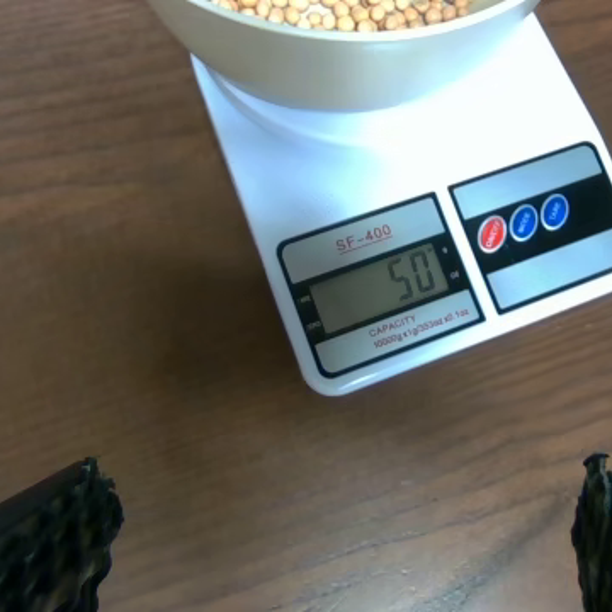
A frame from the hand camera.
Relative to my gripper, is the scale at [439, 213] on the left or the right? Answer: Right, as far as I can tell.
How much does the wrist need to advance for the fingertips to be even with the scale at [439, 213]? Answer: 14.5 centimetres or so.
